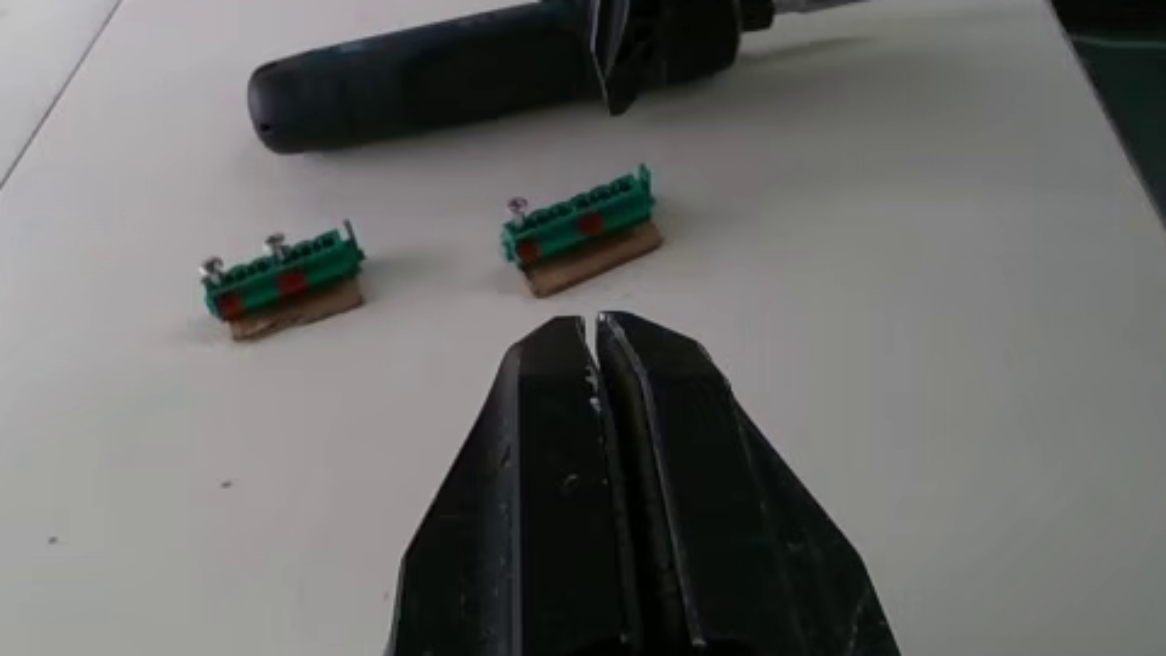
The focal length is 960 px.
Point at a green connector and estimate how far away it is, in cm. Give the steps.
Pixel: (613, 207)
Endpoints: (504, 244), (650, 192)
Span in pixels = √((650 − 504)² + (244 − 192)²) = 155 px
Real span ≈ 4.6 cm
Distance = focal length × real span ÷ span in pixels = 960 × 4.6 ÷ 155 = 28.5 cm
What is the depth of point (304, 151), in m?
0.34
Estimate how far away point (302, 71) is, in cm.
32.7
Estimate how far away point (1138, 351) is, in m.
0.24
